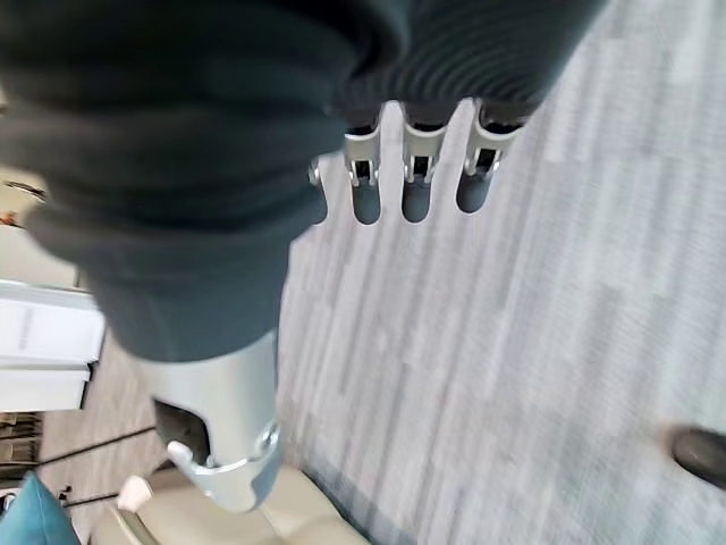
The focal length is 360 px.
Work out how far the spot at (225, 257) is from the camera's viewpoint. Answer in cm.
The camera is 6.0 cm from the spot at (225, 257).
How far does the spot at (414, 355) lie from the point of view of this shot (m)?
Somewhere near 0.799 m.
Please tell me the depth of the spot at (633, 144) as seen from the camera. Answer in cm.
I'd estimate 56.1 cm.
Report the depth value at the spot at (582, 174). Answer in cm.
Roughly 60.9 cm.
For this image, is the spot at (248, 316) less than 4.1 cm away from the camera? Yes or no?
No.
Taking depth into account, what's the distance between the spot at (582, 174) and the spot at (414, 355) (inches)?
I'd say 18.4 in.
